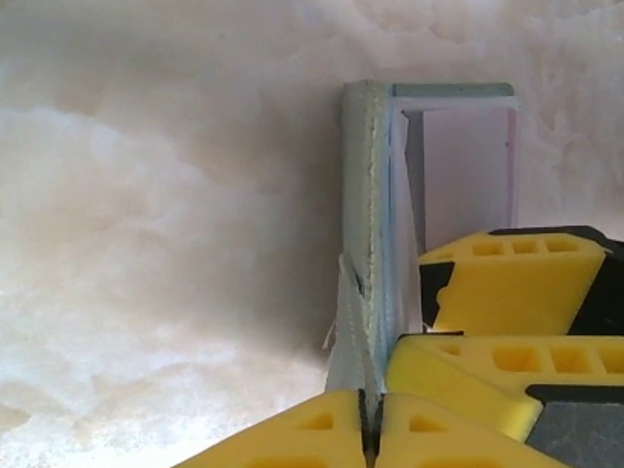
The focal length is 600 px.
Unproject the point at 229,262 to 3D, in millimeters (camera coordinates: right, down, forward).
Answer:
(-24, 8, 183)

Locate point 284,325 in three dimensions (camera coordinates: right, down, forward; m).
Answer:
(-0.009, 0.030, 0.198)

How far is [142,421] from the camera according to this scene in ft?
0.580

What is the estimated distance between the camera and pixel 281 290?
0.640 feet

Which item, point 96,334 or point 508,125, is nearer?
point 96,334

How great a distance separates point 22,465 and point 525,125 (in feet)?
0.703

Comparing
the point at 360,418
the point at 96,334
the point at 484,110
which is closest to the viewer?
the point at 360,418

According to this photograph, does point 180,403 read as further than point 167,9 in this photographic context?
Yes

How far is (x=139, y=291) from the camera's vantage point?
0.170m

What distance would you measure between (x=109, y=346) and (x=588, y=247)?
0.468 ft

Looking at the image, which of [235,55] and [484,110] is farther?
[484,110]

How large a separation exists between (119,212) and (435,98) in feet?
0.378

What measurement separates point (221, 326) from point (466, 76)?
0.129 m

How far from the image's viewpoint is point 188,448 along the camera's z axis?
18.7 centimetres

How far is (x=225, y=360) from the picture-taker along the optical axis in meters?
0.188

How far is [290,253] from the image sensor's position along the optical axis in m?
0.194

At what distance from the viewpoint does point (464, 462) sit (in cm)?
7.0

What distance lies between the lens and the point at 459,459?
0.229ft

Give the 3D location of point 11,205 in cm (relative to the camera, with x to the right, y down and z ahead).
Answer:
(-7.1, -0.7, 14.8)

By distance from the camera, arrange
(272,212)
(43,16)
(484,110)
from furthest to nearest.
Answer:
(484,110) → (272,212) → (43,16)

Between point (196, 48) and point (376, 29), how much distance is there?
2.53 inches

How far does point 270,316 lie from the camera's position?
0.194m

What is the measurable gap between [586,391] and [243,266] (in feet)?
0.343
